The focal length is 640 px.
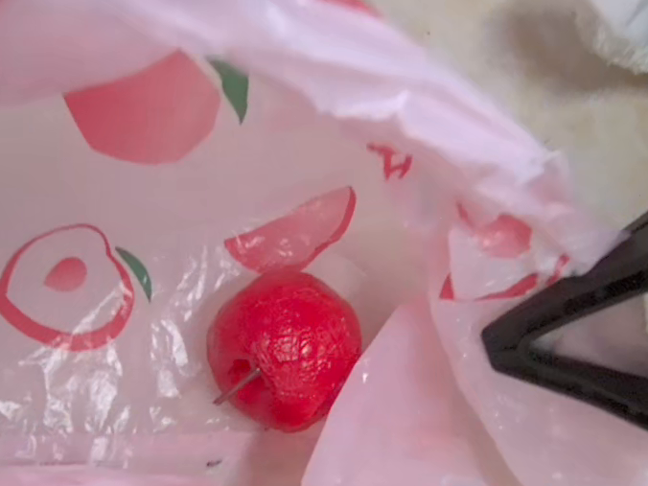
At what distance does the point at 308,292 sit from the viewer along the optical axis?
0.25m

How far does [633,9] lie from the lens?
0.13m

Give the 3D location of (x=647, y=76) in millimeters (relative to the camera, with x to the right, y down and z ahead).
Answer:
(213, -99, 437)

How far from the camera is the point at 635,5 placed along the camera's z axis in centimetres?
13.2

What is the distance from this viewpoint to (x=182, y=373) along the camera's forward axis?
244mm

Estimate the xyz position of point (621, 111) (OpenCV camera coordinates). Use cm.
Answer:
(18.6, -7.4, 41.3)

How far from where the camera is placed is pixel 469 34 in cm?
43.7

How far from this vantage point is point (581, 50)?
0.44m

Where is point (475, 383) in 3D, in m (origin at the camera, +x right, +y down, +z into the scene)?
(0.049, 0.043, 0.203)

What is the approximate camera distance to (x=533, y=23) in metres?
0.45

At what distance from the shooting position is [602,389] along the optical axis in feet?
0.58

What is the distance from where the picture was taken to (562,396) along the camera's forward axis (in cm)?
19.9
